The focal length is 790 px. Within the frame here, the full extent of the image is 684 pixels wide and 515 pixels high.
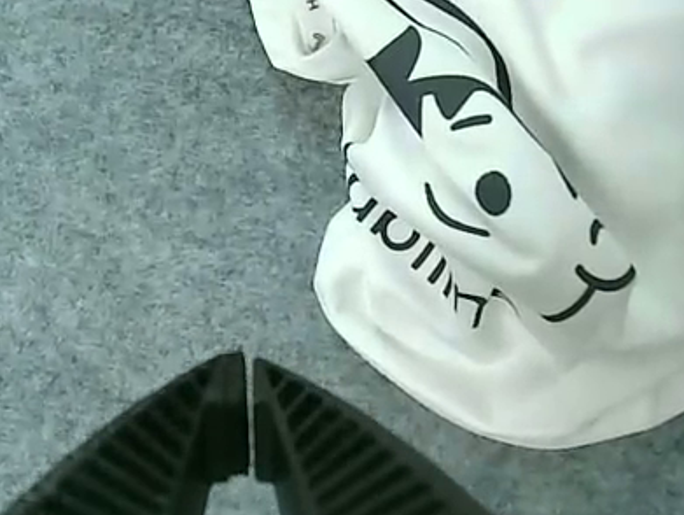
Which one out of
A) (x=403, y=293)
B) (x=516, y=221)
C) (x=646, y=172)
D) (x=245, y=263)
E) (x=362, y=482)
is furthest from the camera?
(x=245, y=263)

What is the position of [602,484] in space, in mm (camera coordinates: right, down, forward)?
(79, 69, 248)

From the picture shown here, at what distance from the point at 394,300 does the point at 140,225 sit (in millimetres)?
93

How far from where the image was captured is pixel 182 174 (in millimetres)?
265

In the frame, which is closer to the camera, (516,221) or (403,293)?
(516,221)

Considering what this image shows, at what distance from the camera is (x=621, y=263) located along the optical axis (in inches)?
7.29

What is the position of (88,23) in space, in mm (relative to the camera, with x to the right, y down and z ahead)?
(-88, -81, 268)

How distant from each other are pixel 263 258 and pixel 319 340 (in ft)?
0.108

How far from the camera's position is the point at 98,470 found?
100 millimetres

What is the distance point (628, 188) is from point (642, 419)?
0.077 metres

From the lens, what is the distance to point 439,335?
0.234m

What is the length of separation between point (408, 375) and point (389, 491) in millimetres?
145

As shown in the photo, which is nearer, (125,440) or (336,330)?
(125,440)

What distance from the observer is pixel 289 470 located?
0.106m

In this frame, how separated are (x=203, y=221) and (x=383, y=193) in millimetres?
87

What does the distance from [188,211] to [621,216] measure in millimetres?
137

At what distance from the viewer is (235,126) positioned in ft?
0.859

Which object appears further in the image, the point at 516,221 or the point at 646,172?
the point at 646,172

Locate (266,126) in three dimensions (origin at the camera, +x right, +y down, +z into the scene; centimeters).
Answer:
(-2.5, -4.3, 26.0)

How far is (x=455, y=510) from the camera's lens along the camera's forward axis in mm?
96

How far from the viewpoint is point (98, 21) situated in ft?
0.879

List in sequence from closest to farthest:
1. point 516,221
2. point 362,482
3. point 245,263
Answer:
point 362,482 → point 516,221 → point 245,263

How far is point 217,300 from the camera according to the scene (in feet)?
0.867
